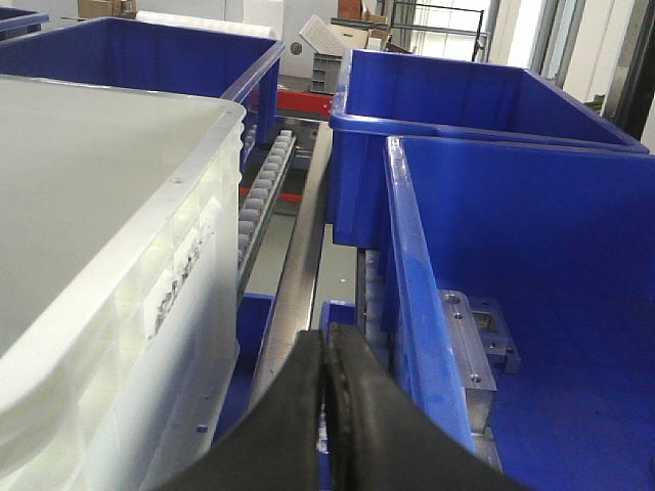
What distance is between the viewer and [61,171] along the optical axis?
39.7 centimetres

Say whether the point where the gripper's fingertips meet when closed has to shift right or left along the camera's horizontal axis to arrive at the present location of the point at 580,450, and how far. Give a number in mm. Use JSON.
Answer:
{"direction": "right", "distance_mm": 200}

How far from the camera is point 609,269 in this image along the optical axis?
1.951ft

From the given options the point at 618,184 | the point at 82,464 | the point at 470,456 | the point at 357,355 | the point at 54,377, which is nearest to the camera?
the point at 470,456

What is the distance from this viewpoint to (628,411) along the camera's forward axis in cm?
44.6

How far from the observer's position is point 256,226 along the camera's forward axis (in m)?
0.718

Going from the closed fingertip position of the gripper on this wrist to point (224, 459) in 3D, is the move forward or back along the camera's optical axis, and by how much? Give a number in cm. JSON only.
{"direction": "back", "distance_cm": 5.3}

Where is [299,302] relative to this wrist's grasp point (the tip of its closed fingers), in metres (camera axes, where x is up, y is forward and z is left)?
(-0.042, 0.382, 0.026)

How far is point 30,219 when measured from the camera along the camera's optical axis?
0.416 m

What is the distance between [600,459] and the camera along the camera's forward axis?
0.397 meters

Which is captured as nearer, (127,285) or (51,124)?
(127,285)

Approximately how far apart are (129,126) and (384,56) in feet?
2.250

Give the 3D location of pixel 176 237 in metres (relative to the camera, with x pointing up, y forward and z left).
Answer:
(-0.004, 0.258, 0.076)

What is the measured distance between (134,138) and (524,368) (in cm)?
40.1

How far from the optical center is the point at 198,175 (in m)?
0.280

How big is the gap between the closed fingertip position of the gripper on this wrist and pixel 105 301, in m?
0.107

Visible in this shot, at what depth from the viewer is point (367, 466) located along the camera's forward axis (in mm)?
71

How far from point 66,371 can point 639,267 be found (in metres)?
0.616

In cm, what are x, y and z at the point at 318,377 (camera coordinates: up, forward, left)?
(-2.7, 9.4, 0.1)

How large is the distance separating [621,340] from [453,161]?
258 millimetres

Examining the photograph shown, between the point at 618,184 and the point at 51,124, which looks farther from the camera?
the point at 618,184

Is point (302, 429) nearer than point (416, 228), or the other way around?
point (302, 429)

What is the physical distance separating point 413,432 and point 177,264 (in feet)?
0.695

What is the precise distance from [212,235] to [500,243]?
0.376 m

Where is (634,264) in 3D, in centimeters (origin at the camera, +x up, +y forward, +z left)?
(-4.0, 59.1, -35.4)

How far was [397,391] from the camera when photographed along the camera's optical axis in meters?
0.090

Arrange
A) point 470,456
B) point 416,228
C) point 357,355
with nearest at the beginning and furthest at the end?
point 470,456 → point 357,355 → point 416,228
